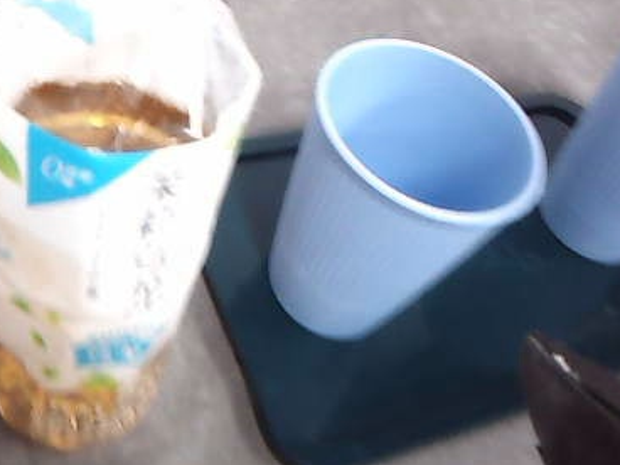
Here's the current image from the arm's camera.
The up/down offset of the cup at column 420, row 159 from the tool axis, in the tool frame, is 0.033 m down.
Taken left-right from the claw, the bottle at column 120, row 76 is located 0.026 m to the left.
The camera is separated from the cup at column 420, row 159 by 0.316 m.
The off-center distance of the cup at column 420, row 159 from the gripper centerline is 0.072 m to the right.
